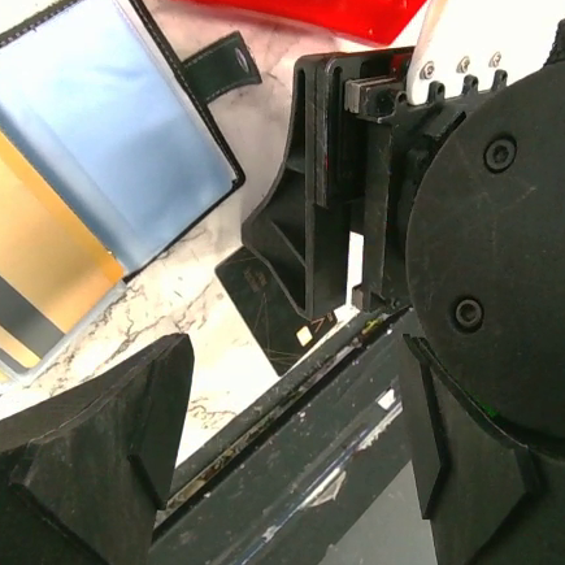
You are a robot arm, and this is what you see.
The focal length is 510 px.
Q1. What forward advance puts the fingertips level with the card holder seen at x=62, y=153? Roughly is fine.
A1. 0.08 metres

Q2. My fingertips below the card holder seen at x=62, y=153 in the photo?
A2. Yes

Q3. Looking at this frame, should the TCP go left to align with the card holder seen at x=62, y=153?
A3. Yes

